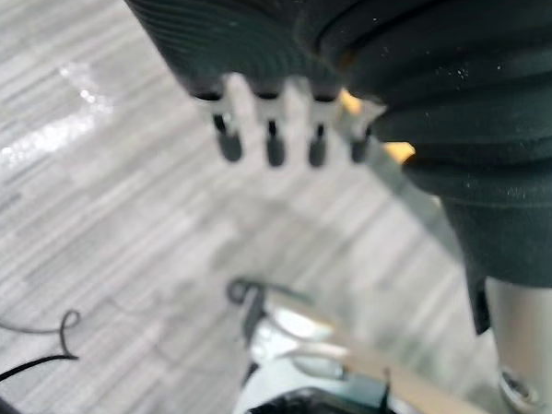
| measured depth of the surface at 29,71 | 568mm. |
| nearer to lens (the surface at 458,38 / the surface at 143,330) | The surface at 458,38. |
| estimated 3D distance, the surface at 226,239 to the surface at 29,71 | 508mm. |
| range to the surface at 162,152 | 569mm. |
